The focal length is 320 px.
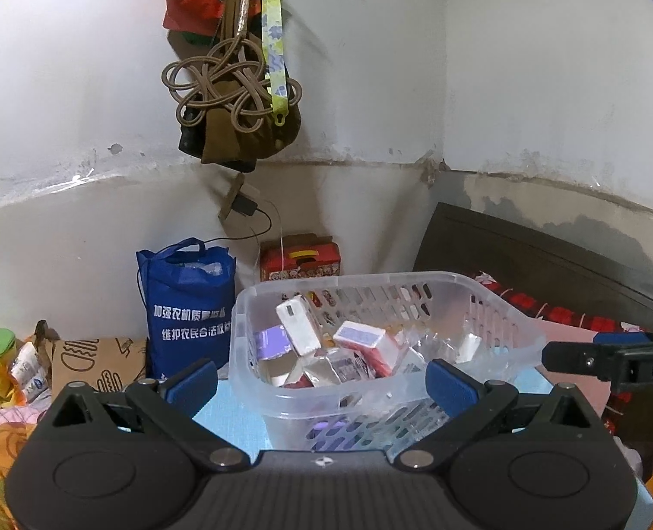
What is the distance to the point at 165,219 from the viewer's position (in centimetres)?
79.4

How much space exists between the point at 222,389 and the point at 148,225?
0.60 m

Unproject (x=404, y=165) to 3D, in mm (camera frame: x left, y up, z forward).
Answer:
(-297, 386, 1174)

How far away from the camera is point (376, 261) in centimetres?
124.8

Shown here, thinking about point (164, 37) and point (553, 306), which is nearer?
point (164, 37)

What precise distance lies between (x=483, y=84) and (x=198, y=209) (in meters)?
1.13

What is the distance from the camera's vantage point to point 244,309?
30.3 cm

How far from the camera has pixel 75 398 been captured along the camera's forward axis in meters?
0.07

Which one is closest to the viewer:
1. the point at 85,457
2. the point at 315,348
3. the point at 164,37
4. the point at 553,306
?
the point at 85,457

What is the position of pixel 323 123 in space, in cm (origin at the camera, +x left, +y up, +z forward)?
(0.9, 45.5, 96.5)

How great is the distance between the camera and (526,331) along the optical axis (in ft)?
0.90

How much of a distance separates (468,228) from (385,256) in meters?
0.35

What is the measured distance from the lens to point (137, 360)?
30.03 inches

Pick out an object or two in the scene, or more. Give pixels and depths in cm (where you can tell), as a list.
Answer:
- blue bag [187,302]: 75.0 cm
- clear basket [407,285]
- red box [302,257]: 102.7 cm

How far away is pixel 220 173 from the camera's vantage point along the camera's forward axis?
0.84 m

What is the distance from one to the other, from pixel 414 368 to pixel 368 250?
3.281ft

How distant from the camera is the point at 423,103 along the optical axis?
1.13 metres

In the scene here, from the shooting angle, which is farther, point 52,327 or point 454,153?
point 454,153
